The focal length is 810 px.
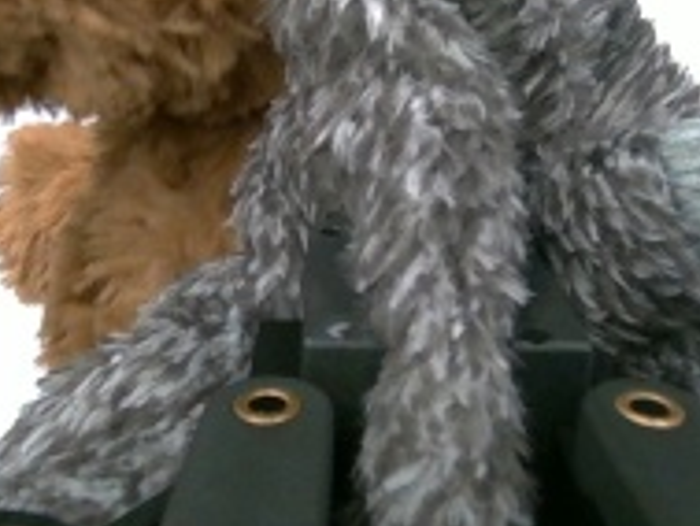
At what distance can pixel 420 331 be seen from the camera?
7.8 centimetres

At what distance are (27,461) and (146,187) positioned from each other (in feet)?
0.293

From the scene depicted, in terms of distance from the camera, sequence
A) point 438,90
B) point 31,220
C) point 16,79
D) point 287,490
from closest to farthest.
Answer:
point 287,490, point 438,90, point 16,79, point 31,220

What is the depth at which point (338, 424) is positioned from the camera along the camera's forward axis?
80mm

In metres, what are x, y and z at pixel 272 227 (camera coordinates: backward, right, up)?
(-0.108, -0.011, 0.005)

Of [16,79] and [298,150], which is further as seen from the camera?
[16,79]

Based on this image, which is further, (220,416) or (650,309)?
(650,309)

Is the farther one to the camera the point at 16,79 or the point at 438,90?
the point at 16,79

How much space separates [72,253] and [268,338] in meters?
0.103

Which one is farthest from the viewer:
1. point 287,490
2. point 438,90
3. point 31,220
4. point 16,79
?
point 31,220

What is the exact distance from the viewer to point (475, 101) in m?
0.087

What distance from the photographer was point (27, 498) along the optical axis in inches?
3.38

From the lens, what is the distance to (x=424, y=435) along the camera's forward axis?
7.2 centimetres

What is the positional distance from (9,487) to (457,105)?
0.064m

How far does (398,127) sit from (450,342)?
24 millimetres

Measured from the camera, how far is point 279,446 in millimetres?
68

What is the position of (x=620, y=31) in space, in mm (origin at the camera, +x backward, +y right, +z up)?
(-130, 44, 38)

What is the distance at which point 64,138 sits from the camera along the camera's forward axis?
0.623 ft

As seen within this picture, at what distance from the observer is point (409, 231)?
82 mm

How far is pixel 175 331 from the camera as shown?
10.6cm

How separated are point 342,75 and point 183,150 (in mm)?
82

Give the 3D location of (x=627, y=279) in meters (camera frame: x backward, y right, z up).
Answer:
(-0.105, 0.036, -0.002)

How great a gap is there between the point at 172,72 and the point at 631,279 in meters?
0.089
